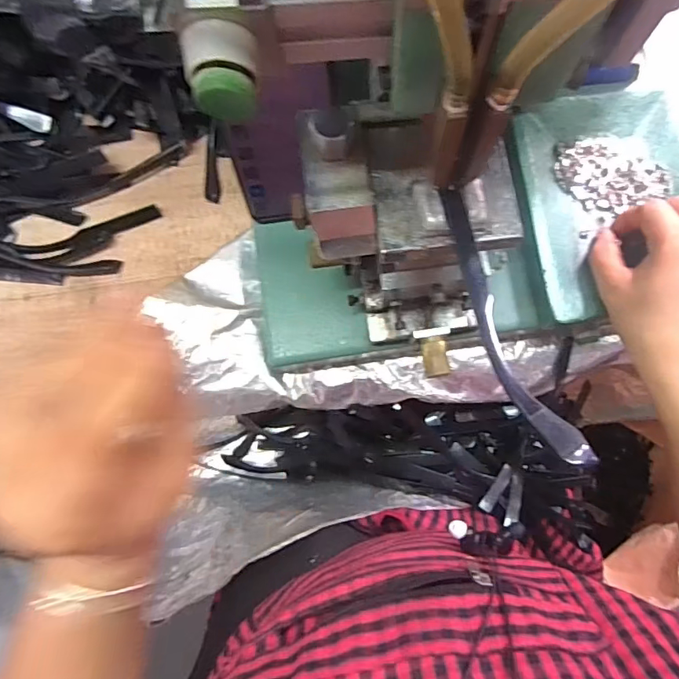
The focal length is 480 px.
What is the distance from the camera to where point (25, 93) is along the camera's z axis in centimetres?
46.7

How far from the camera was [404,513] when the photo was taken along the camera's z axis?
0.42 metres

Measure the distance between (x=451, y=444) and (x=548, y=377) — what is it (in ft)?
0.41

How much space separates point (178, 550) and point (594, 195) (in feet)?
1.67

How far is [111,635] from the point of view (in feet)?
1.03

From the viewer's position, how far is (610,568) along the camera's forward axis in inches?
24.60

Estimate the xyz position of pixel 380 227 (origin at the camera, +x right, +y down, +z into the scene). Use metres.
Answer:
(0.023, -0.058, 0.246)

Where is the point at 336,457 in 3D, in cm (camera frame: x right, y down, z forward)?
(0.1, 13.1, 54.3)

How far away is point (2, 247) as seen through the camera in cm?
48.2

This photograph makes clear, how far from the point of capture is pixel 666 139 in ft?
1.30

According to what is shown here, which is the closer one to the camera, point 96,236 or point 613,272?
point 613,272

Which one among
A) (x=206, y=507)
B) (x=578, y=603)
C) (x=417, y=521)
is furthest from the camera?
(x=206, y=507)

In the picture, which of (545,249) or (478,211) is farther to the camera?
(545,249)

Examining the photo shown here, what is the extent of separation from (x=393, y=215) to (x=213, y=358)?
0.24 meters

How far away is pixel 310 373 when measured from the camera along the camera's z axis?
43.8 centimetres

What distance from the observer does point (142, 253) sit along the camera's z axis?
47.2 cm

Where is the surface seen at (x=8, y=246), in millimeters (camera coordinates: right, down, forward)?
(-290, -84, 484)

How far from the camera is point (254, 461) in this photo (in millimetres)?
576

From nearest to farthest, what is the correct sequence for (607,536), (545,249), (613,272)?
(613,272) < (545,249) < (607,536)

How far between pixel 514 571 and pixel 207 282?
34.2 cm

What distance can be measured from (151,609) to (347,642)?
25.1cm

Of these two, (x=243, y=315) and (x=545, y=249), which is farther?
(x=243, y=315)

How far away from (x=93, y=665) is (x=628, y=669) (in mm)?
301
